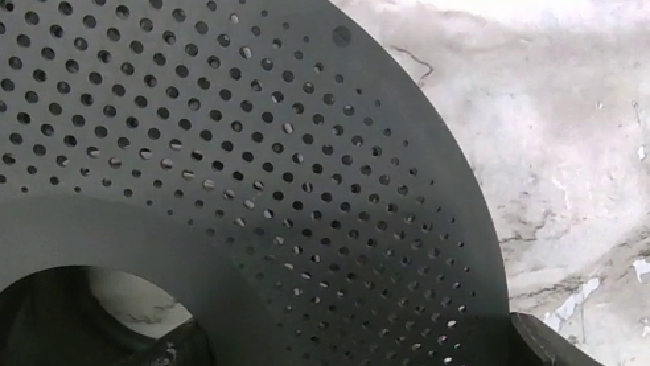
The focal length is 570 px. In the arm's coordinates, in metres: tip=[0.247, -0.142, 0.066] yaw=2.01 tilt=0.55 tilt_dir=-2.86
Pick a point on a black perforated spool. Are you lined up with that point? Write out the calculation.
Black perforated spool: at (114, 106)
Going straight down, the gripper lands at: (365, 327)
Offset right in the picture ≈ -0.048 m
Offset up in the picture ≈ 0.058 m
Picture right, in the arm's axes = (cos(yaw), sin(yaw)) = (cos(2.01), sin(2.01)) = (-0.425, 0.905)
Picture up, in the arm's axes = (-sin(yaw), cos(yaw)) = (-0.905, -0.425)
Move = offset right × picture right + offset up × picture up = -0.048 × (-0.425, 0.905) + 0.058 × (-0.905, -0.425) = (-0.032, -0.068) m
New position = tip + move = (0.247, -0.142) + (-0.032, -0.068) = (0.215, -0.210) m
Distance to move = √((-0.032)² + (-0.068)²) = 0.075 m
Lined up (within 0.02 m)? 0.075 ≥ 0.02, so no
